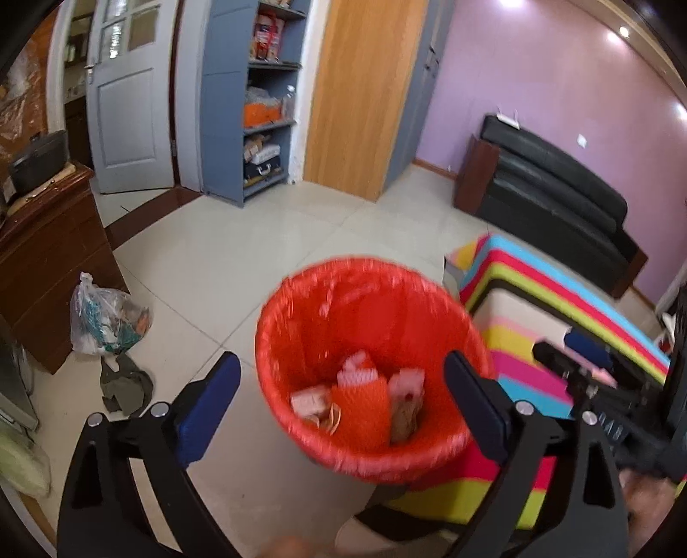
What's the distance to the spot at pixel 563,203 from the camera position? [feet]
5.0 ft from the camera.
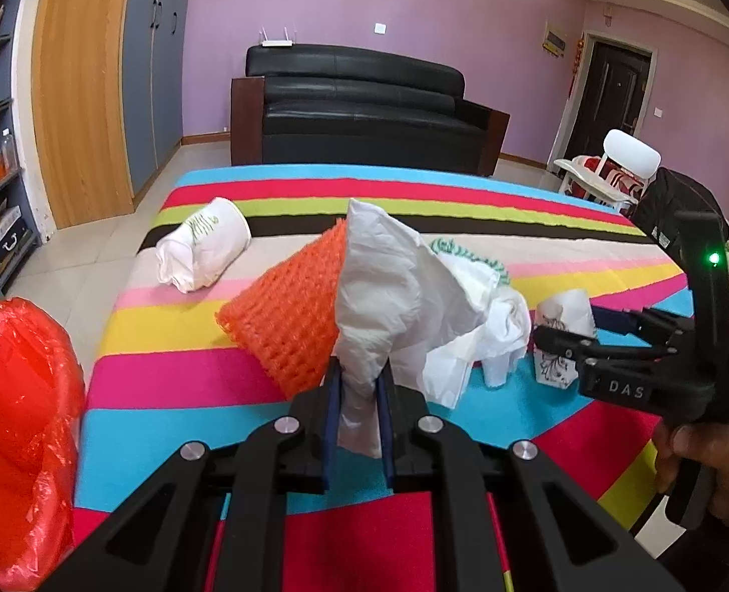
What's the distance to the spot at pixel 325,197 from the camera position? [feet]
1.2 ft from the camera.
